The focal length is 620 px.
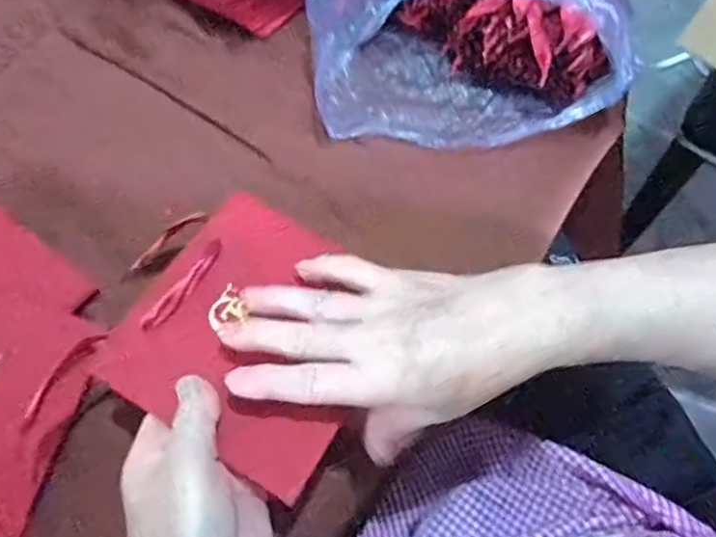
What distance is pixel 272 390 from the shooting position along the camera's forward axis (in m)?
0.331

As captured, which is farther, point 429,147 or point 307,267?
point 429,147

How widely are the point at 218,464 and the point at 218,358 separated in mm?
58

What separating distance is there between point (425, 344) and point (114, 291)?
10.28 inches

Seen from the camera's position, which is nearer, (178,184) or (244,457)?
(244,457)

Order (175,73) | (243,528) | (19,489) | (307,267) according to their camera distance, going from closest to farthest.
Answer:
(243,528)
(307,267)
(19,489)
(175,73)

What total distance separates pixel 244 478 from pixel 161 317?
10.4cm

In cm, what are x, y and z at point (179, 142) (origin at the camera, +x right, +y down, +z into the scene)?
(-14.7, -10.7, 51.7)

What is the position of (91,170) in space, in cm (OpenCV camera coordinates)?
(-21.1, -8.1, 50.6)

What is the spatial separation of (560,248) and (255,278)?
0.285 meters

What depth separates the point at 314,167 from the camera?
0.504 m

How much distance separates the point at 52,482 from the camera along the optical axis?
425mm

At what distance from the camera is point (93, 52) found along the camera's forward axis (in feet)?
1.785

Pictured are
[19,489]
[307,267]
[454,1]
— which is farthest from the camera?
[454,1]

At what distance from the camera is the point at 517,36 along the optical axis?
1.547 feet

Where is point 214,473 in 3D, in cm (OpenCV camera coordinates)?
(-7.1, 10.2, 33.5)

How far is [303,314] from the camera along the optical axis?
345 mm

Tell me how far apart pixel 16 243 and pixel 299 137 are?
8.75 inches

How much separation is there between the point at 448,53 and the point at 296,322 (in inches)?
12.02

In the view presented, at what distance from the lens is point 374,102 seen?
515mm

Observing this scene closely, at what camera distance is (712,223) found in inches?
37.54

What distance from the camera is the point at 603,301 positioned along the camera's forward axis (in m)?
0.322

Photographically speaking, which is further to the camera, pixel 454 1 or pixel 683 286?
pixel 454 1
